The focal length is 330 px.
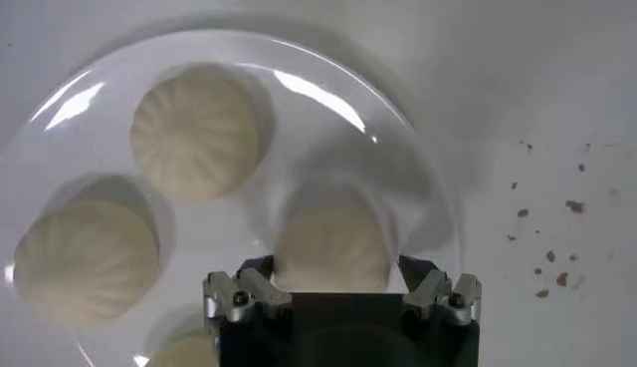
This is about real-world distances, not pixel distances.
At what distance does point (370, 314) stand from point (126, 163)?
19.2 centimetres

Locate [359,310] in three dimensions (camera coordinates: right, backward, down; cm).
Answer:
(1.7, -15.1, 5.8)

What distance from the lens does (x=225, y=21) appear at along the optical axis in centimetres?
23.0

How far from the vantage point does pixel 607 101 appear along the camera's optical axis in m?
0.244

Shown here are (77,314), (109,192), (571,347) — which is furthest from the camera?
(571,347)

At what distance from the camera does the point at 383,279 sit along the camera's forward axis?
0.234 meters

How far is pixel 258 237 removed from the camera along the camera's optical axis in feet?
0.778

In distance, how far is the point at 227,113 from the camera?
203 millimetres

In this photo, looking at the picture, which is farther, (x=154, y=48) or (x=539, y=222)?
(x=539, y=222)

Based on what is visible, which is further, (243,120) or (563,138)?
(563,138)

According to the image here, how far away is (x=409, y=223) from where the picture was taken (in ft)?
0.776

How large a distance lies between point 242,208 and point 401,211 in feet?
0.378

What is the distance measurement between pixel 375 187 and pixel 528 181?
4.64 inches

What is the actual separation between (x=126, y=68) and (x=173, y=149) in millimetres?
63

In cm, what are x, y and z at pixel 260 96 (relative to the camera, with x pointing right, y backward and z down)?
(-4.2, -22.2, -6.0)

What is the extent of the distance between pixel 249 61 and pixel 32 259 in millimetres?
174

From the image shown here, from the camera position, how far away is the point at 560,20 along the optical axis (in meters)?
0.239

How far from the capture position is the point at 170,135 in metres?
0.197

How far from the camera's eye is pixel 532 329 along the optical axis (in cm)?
25.2

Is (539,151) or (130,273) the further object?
(539,151)

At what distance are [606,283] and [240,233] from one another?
0.284m

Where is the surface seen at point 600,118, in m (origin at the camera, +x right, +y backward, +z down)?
(0.210, -0.244, -0.050)

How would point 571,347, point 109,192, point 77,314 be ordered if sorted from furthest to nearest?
point 571,347 > point 109,192 > point 77,314
